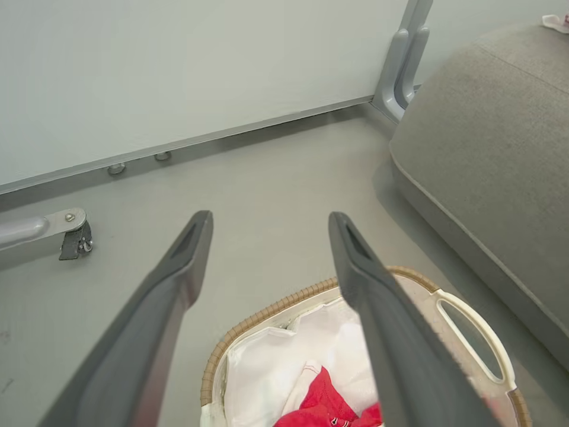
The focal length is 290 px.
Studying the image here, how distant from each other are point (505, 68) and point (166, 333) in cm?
48.3

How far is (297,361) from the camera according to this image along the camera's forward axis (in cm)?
37.9

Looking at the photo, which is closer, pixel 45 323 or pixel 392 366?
pixel 392 366

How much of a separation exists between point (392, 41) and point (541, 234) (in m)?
0.507

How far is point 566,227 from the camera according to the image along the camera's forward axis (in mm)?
342

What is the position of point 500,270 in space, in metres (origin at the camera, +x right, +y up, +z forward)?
(0.312, -0.082, 0.434)

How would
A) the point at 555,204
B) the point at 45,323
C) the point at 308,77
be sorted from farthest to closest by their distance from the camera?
1. the point at 308,77
2. the point at 45,323
3. the point at 555,204

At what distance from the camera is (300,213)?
597mm

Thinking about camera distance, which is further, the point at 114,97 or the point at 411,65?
the point at 411,65

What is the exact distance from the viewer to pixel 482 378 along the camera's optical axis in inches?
12.79

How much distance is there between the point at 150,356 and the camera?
0.196ft

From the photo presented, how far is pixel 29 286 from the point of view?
0.449 metres

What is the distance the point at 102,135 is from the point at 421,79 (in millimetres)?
804

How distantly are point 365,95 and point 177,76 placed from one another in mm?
477

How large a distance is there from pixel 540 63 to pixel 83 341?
72.5 cm

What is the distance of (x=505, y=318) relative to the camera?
1.634ft

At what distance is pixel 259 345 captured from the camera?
1.093 ft

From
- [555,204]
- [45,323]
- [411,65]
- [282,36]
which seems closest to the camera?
[555,204]

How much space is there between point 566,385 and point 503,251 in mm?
241

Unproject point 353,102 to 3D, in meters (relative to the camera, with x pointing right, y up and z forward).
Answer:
(0.178, 0.287, 0.745)

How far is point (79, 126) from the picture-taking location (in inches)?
18.16

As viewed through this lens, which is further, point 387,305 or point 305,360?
point 305,360

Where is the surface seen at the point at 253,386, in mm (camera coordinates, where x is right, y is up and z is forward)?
(-36, -203, 339)
